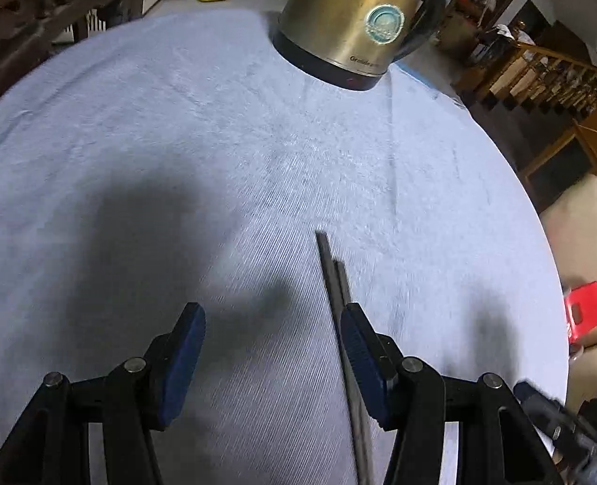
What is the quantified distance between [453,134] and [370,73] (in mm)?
171

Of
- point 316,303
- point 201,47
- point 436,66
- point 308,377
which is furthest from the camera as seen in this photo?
point 436,66

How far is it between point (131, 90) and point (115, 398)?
234mm

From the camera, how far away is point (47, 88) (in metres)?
0.158

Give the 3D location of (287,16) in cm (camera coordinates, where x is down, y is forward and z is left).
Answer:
(-27.2, 27.2, 0.5)

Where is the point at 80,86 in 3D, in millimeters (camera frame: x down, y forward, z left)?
(-137, 172, 187)

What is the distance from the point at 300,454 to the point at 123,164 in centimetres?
21.1

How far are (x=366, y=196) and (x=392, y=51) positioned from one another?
0.676ft

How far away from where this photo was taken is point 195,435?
11.8 cm

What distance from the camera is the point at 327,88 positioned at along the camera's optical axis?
0.286 meters

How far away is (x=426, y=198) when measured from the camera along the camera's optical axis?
0.267 metres

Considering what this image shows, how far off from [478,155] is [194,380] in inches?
18.80

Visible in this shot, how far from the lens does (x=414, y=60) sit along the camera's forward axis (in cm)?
239.0

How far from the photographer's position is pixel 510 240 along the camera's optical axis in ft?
1.051

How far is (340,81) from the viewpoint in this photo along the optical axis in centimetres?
30.3

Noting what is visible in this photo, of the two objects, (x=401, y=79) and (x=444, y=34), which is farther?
(x=444, y=34)

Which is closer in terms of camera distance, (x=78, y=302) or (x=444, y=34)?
(x=78, y=302)

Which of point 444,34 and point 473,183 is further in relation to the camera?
point 444,34

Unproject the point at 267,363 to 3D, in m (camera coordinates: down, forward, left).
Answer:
(0.066, 0.149, 0.016)

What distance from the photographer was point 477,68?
2210 millimetres

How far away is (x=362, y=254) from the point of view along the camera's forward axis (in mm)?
206

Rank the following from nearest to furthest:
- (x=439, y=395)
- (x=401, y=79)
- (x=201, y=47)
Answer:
(x=439, y=395)
(x=201, y=47)
(x=401, y=79)

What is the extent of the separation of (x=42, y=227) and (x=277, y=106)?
0.212 metres
